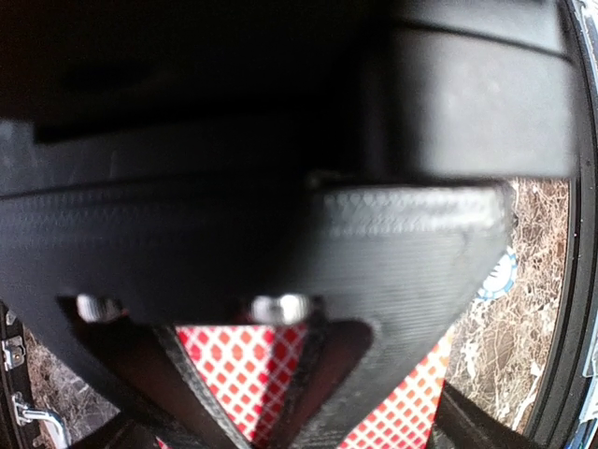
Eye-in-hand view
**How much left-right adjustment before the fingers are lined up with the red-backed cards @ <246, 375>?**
left 0.012m

